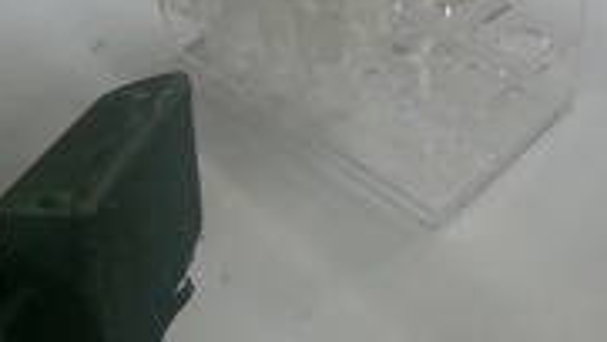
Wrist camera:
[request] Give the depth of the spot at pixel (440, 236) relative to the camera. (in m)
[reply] The z-distance from the camera to the spot at pixel (440, 236) is 0.238 m.
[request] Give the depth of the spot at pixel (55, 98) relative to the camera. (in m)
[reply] The z-distance from the camera to the spot at pixel (55, 98) is 0.322 m.
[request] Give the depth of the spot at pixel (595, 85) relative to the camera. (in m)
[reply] The z-distance from the camera to the spot at pixel (595, 85) is 0.274 m.
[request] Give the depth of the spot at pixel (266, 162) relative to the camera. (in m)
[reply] The z-distance from the camera to the spot at pixel (266, 162) is 0.275 m.
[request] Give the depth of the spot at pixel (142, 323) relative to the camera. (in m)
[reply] The z-distance from the camera to the spot at pixel (142, 323) is 0.083 m.
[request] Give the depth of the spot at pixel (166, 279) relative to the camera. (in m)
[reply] The z-distance from the camera to the spot at pixel (166, 279) is 0.090 m.
